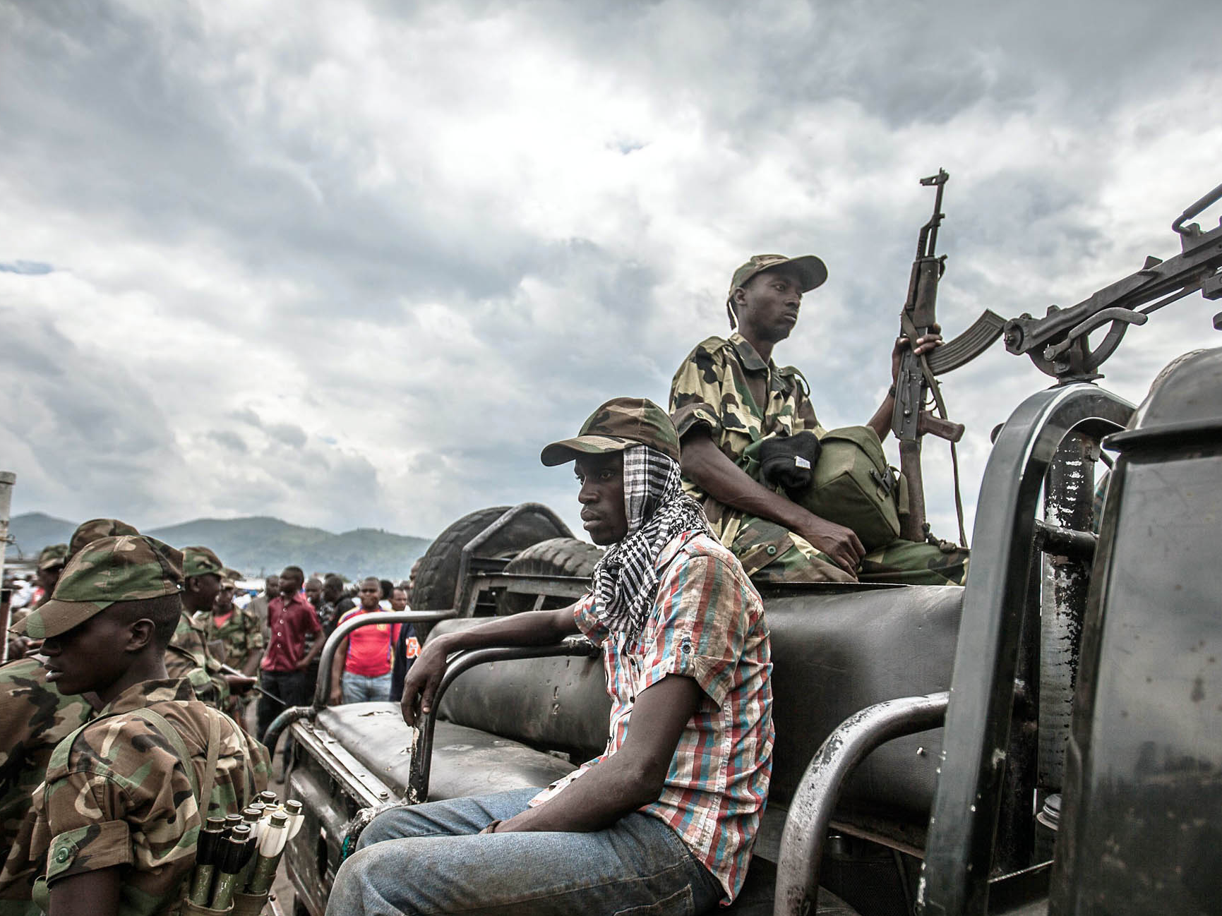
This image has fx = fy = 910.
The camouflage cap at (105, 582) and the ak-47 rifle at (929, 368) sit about 186.9 cm from each other.
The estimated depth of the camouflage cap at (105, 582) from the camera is 129.5 cm.
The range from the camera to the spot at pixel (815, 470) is 176.2 cm.
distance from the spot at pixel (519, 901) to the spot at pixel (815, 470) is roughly 101.5 cm
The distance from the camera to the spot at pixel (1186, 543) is 66.5 cm.
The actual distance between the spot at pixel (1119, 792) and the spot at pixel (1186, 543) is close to 18.9 cm.
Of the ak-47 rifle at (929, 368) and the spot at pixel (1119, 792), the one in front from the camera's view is the spot at pixel (1119, 792).
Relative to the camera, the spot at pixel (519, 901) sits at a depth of 106.3 cm.
